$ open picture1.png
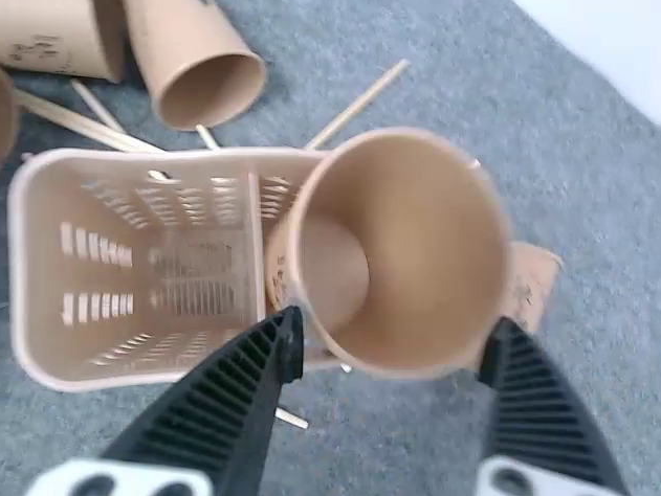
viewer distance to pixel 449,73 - 15.0 inches
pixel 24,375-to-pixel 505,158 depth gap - 4.2 inches
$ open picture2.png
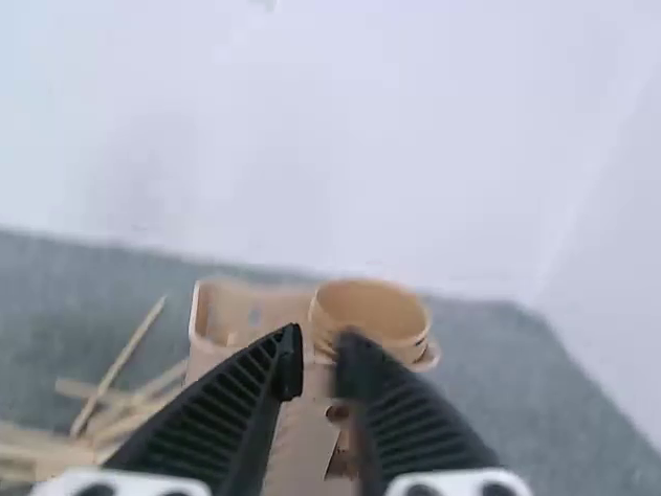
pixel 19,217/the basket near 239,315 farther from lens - pixel 19,217
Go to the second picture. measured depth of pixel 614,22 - 23.6 inches
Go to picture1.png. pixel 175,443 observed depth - 3.4 inches
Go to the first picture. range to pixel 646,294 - 15.7 inches
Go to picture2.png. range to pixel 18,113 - 20.8 inches
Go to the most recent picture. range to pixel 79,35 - 19.9 inches
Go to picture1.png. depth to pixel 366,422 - 12.7 inches
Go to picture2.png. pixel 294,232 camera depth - 25.3 inches
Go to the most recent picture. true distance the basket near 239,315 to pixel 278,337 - 7.6 inches
